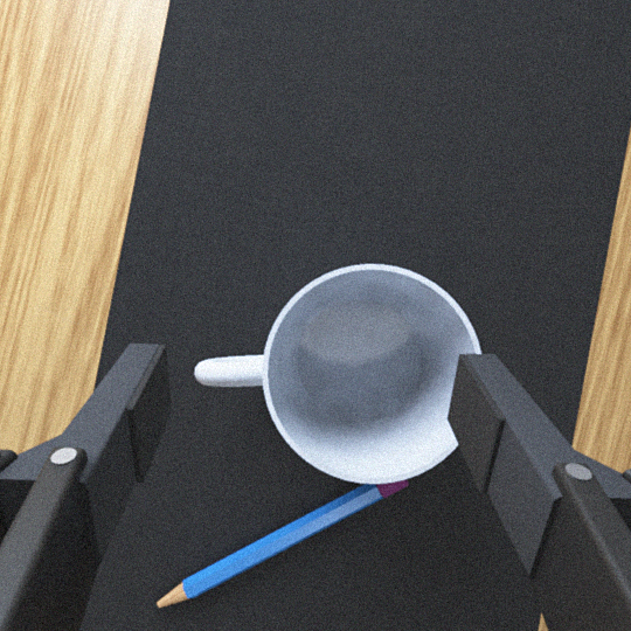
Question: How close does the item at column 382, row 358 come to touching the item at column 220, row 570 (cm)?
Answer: ~2.2 centimeters

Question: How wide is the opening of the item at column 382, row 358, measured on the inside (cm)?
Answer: ~7.6 centimeters

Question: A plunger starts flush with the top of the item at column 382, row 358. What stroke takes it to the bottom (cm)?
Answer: ~7.1 centimeters

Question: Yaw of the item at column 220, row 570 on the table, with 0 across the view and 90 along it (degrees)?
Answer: ~29 deg

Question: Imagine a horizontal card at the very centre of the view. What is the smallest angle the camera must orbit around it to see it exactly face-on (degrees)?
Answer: ~2 deg

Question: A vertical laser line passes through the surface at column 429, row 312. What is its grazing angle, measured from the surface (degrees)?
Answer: ~5 deg

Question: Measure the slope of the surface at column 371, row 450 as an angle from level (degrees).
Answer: ~85 deg

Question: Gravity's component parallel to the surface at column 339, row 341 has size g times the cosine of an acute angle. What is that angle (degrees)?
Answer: ~90 deg

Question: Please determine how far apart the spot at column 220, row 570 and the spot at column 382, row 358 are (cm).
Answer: ~13.4 centimeters

